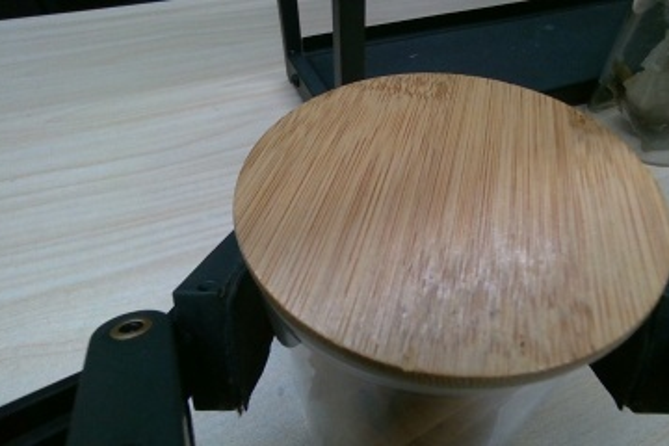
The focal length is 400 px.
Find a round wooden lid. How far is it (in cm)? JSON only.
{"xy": [454, 220], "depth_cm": 5.2}
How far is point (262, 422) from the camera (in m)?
0.122
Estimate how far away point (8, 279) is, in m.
0.154
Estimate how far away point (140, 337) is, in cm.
6.0
